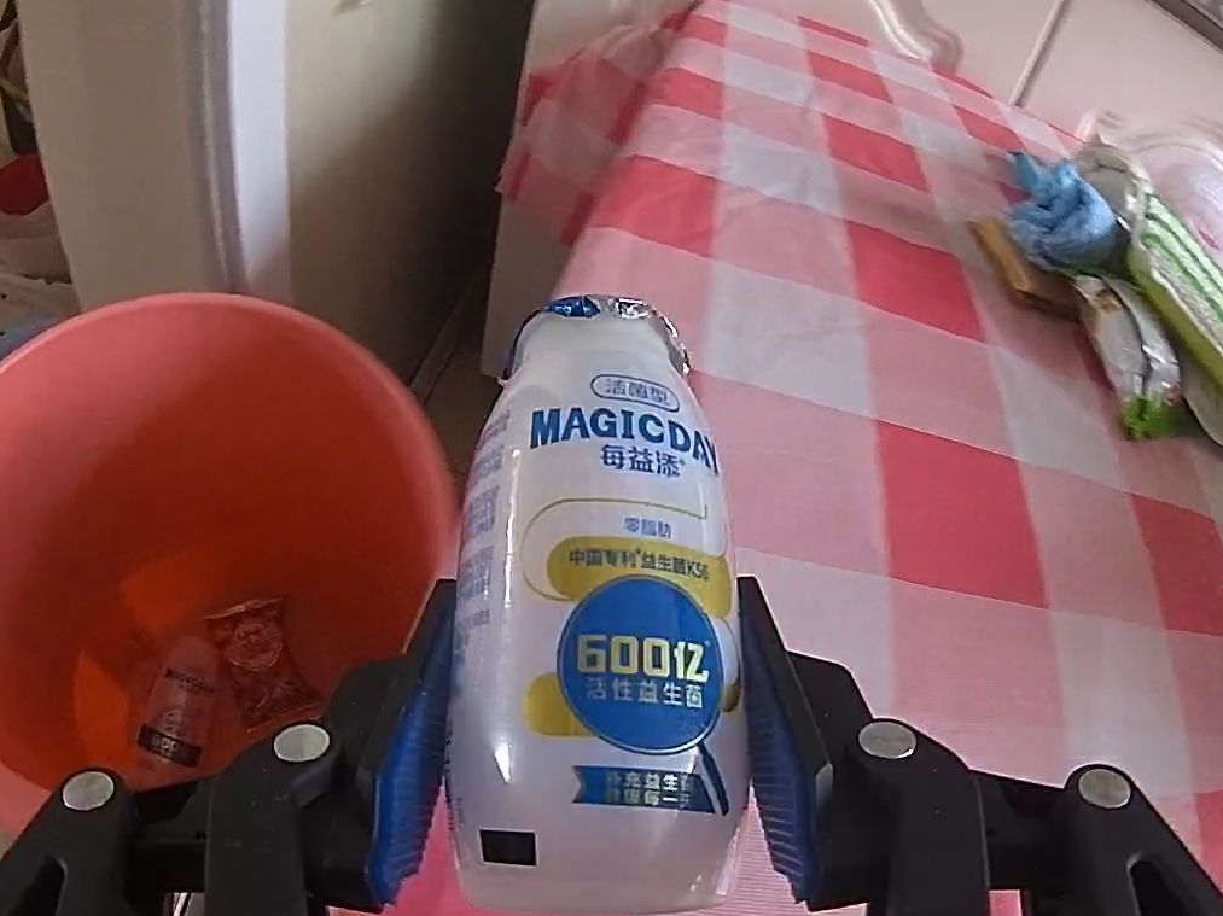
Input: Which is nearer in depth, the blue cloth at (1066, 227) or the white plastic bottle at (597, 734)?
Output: The white plastic bottle
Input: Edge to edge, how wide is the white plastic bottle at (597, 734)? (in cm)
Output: About 3.7 cm
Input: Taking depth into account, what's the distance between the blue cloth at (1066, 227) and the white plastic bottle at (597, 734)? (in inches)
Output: About 11.3 in
